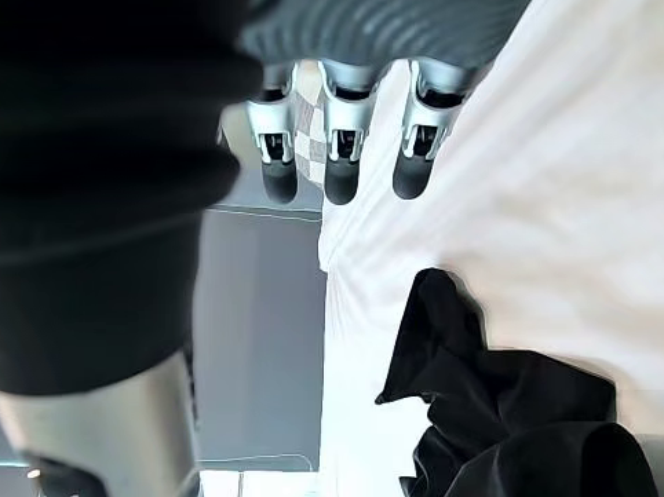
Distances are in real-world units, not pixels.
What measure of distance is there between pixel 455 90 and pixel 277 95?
0.191ft

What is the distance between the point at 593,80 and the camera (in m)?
0.179

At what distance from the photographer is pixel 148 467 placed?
6.7 cm

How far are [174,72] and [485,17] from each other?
0.061 metres

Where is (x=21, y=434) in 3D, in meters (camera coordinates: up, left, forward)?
(-0.028, 0.048, 0.059)

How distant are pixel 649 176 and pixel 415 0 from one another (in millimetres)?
122

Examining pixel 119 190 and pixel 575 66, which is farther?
pixel 575 66

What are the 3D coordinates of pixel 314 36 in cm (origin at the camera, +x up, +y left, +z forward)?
(3.7, 0.3, 7.9)

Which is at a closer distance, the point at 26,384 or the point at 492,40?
the point at 26,384

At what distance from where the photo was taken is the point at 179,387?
6.8 cm

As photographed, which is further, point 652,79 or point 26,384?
point 652,79

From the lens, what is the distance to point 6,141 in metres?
0.043

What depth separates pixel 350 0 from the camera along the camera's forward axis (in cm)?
7.2

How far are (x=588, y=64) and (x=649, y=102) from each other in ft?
0.129

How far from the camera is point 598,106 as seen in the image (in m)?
0.176

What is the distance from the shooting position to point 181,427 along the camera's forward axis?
70 mm

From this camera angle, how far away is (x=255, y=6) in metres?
0.068
